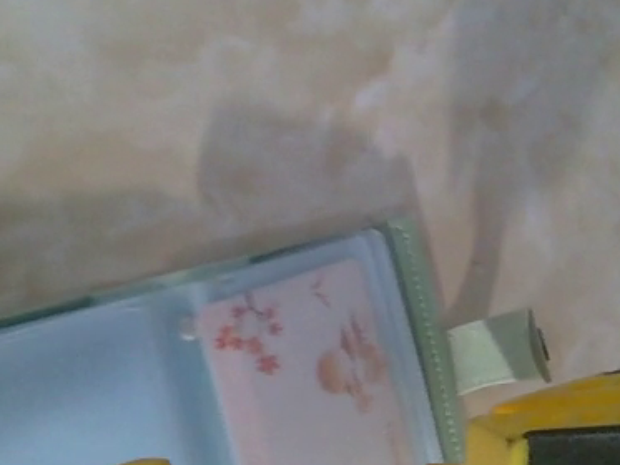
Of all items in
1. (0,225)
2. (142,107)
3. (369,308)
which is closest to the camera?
(0,225)

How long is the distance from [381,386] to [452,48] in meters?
0.123

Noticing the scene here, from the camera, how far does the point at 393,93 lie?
222mm

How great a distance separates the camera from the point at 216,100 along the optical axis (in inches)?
7.52

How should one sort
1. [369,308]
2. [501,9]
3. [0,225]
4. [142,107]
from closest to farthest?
[0,225], [142,107], [369,308], [501,9]

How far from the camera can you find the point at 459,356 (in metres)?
0.220

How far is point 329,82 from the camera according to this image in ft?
0.691

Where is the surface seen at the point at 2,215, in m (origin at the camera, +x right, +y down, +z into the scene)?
(-0.076, -0.004, 0.159)

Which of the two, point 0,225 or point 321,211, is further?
point 321,211

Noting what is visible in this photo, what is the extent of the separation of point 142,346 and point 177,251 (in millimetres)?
29

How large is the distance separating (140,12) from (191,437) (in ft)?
0.384

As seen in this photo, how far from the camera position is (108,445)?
0.501 feet

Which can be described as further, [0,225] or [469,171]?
[469,171]

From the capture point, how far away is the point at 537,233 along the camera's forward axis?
0.245 meters

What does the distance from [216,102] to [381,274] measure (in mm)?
74

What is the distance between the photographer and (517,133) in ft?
0.811

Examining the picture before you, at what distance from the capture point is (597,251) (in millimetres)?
259

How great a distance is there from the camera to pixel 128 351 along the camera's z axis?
0.161 meters

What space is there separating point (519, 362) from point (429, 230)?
0.053 meters

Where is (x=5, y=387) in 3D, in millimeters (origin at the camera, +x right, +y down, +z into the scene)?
(-70, 36, 147)

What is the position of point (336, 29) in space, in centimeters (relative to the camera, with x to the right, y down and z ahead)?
(0.9, -6.6, 21.5)

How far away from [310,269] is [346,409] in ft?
0.137

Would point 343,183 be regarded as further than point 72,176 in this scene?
Yes
